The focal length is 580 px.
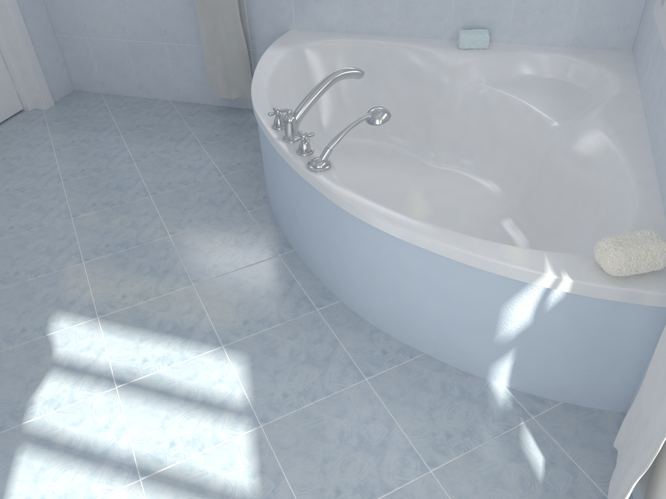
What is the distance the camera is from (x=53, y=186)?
2.63 m

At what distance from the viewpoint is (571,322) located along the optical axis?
1.43 meters

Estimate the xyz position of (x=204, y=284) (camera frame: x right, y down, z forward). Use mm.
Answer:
(-459, 124, 2063)

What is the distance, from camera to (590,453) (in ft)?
4.87

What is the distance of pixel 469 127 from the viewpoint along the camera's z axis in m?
2.50

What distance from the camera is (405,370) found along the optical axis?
172 centimetres

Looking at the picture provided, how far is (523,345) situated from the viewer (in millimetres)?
1537

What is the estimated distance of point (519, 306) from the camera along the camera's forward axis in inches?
57.7

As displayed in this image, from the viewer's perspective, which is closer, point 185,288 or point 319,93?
point 319,93

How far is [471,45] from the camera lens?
8.23ft

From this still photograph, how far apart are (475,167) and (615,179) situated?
2.62ft

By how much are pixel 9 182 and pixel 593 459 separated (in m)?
2.63

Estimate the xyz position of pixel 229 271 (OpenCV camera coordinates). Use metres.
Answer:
(-0.38, 0.08, 2.11)

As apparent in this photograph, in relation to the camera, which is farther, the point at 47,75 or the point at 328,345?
the point at 47,75

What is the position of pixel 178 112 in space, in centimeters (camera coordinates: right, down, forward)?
(-86, -76, 320)

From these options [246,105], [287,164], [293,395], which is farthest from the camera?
[246,105]

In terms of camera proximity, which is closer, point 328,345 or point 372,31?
point 328,345

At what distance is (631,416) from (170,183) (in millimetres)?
2043

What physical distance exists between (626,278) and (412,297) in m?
0.56

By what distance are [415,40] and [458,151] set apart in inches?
22.0

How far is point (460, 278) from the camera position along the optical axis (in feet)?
4.97

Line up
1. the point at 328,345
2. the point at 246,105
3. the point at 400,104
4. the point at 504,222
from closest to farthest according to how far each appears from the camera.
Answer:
the point at 328,345 < the point at 504,222 < the point at 400,104 < the point at 246,105

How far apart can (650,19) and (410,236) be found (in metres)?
1.43
